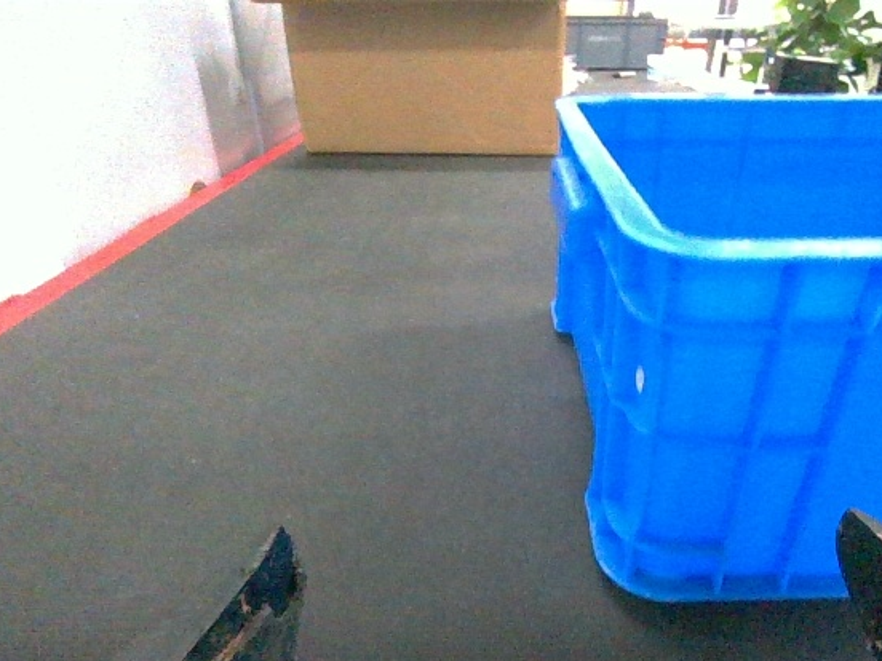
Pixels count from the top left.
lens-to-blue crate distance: 21 centimetres.
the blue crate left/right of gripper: Right.
